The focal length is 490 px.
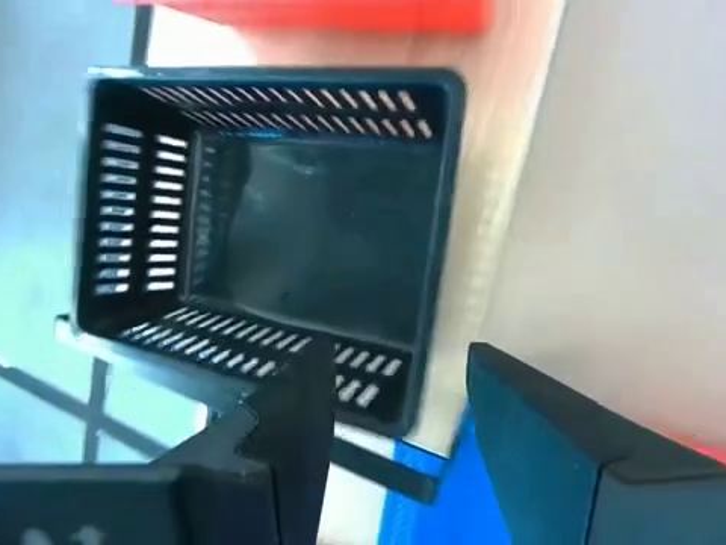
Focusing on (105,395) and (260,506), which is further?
(105,395)

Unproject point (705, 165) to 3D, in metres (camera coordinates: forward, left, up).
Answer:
(0.295, -0.206, 0.064)

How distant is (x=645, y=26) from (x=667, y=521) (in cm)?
34.3

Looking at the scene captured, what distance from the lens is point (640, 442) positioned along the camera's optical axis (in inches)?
2.47

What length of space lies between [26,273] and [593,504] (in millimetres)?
2290

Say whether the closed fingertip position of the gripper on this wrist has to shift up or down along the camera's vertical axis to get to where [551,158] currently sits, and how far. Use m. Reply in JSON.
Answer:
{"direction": "up", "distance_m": 0.097}

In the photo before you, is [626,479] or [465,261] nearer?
[626,479]

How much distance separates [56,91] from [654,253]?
2.060 meters

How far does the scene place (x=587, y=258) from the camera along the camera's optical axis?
32.4 cm

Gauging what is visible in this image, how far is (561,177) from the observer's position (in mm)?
327

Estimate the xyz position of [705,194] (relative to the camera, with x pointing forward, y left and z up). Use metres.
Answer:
(0.296, -0.207, 0.047)

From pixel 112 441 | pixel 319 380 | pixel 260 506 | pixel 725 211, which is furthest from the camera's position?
pixel 112 441

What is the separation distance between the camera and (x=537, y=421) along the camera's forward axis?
72mm

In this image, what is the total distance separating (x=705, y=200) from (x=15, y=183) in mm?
2257

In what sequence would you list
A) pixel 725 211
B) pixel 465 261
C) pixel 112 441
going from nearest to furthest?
pixel 465 261 < pixel 725 211 < pixel 112 441

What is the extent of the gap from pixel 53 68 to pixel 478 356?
216.6cm

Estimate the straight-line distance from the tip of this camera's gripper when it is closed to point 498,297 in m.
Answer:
0.253

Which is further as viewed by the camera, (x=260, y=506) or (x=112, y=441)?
(x=112, y=441)

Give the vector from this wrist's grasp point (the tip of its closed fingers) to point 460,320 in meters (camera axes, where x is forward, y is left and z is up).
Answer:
(0.106, -0.034, -0.001)

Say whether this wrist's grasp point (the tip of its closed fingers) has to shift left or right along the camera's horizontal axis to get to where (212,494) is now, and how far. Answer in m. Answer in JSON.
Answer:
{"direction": "left", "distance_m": 0.021}

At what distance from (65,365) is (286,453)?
212.7 cm

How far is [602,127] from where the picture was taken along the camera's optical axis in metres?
0.316

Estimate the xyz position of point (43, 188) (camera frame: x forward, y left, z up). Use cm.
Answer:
(182.6, 121.0, 31.8)

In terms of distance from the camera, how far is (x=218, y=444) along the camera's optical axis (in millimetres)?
62

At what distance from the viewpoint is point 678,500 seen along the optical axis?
46 mm

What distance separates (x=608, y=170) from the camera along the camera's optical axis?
31.6 cm

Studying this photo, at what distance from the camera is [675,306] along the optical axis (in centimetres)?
30.5
